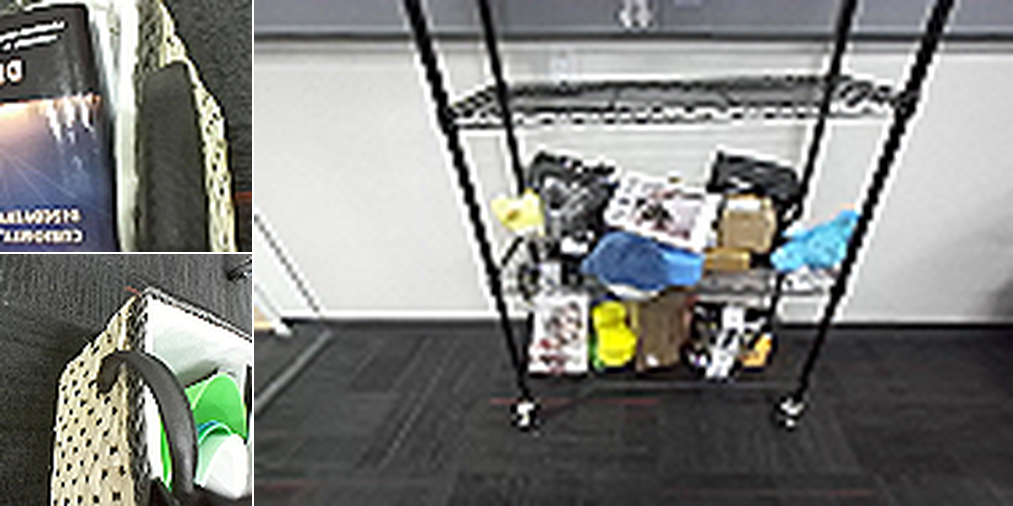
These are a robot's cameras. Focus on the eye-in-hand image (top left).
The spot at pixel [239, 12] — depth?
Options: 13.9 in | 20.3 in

13.9 in

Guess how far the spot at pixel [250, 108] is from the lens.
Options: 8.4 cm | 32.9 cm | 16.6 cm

32.9 cm

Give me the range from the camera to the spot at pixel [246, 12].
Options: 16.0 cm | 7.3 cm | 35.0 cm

35.0 cm

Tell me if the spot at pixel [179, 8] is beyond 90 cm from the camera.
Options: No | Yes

No

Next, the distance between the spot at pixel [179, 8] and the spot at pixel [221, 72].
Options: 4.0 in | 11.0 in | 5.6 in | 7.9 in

4.0 in

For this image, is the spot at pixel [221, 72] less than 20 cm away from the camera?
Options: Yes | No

No

